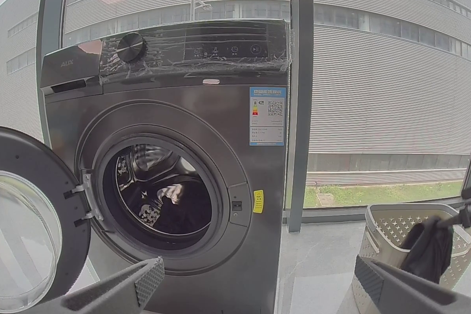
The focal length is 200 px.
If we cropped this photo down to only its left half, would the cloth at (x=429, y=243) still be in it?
no
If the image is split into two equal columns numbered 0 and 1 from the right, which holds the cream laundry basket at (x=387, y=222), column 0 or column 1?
column 0
